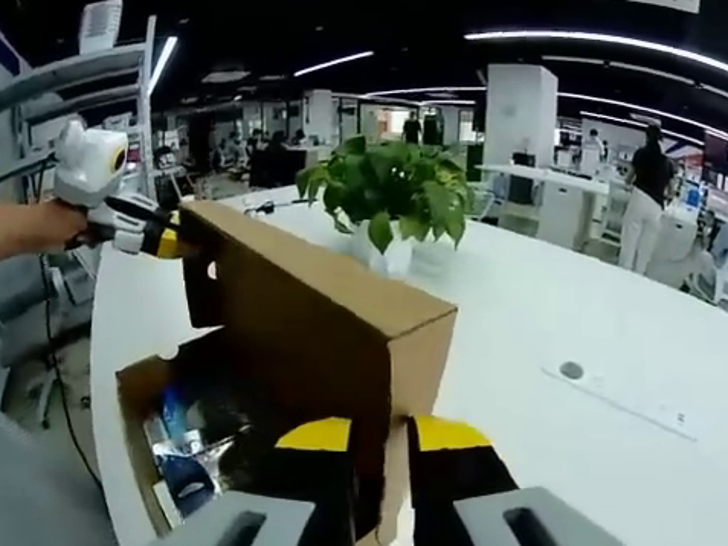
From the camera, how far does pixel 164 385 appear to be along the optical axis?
31.9cm

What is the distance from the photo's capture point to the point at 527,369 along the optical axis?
412 mm

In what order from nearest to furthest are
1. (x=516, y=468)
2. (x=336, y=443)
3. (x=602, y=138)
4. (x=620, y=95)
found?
1. (x=336, y=443)
2. (x=516, y=468)
3. (x=620, y=95)
4. (x=602, y=138)

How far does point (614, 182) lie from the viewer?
83.02 inches

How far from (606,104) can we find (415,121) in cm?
394.5

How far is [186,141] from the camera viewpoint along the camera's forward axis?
5325 millimetres

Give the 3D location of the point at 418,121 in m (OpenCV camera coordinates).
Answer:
(0.991, -2.826, 5.452)

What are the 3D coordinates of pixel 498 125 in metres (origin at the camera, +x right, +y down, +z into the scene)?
(2.313, -2.590, 4.857)

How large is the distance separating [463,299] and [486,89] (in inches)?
238.15

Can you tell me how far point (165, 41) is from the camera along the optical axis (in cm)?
274.9

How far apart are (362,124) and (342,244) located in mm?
5636

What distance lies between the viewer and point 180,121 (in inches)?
205.64

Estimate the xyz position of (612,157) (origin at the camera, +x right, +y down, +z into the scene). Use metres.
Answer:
(4.602, -2.185, 4.397)

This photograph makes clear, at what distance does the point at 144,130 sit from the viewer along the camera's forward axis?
1.526 metres

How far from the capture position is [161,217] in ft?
0.969

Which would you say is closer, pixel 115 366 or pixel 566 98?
pixel 115 366

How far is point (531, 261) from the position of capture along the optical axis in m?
0.773

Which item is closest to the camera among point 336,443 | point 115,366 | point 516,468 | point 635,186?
point 336,443

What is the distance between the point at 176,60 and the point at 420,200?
18.697 ft

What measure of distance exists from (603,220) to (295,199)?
2.610m

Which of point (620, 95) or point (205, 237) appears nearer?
point (205, 237)

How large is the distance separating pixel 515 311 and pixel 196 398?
543mm
